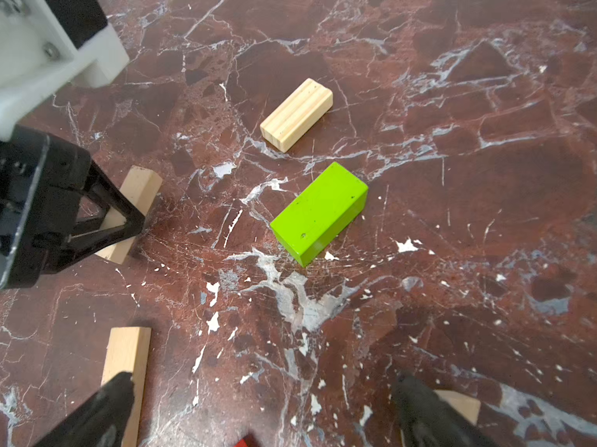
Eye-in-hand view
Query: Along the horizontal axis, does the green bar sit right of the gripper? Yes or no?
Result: yes
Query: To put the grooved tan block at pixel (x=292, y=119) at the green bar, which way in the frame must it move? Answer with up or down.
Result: down
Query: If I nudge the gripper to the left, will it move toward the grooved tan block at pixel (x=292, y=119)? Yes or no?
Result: no
